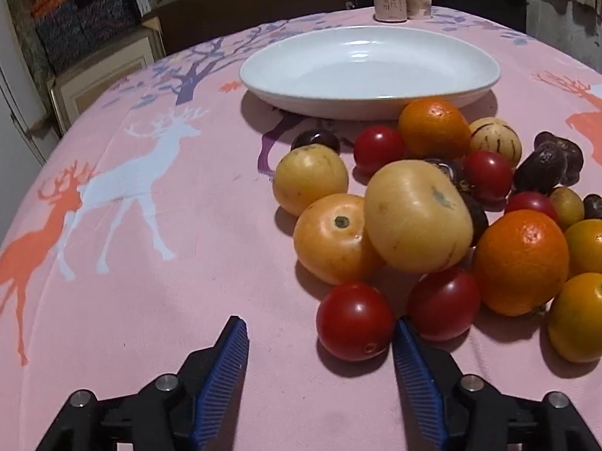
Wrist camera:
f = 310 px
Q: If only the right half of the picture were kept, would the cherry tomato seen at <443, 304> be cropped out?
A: no
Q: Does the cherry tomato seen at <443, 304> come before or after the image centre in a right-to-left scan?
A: before
